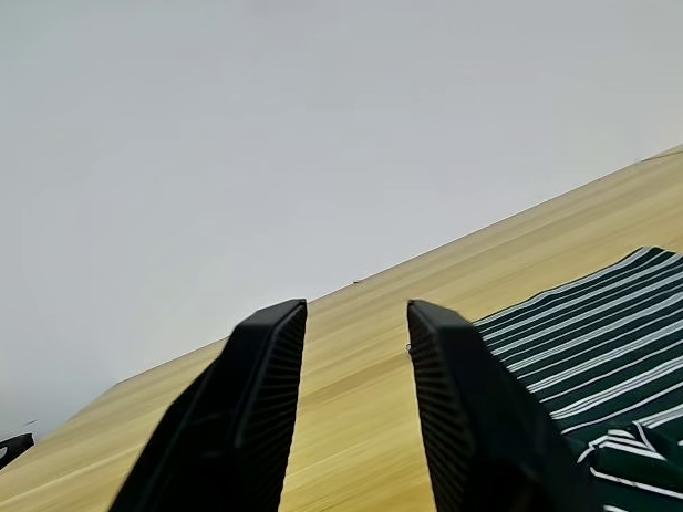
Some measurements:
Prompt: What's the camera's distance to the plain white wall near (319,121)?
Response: approx. 0.745 m

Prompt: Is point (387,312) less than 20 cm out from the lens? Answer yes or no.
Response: no

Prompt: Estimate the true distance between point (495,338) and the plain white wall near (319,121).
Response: approx. 0.588 m

